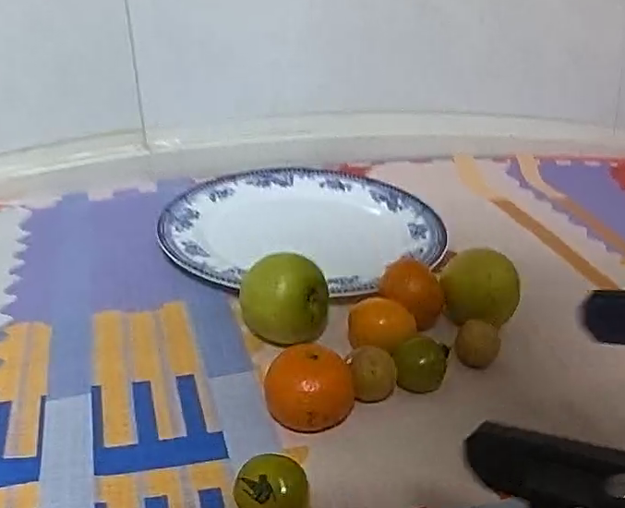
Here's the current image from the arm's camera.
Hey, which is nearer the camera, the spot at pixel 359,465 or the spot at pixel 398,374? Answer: the spot at pixel 359,465
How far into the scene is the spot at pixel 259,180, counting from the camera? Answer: 514 millimetres
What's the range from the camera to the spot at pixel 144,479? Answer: 223 millimetres
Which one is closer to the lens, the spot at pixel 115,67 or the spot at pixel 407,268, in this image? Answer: the spot at pixel 407,268
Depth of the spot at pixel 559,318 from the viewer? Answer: 363 millimetres
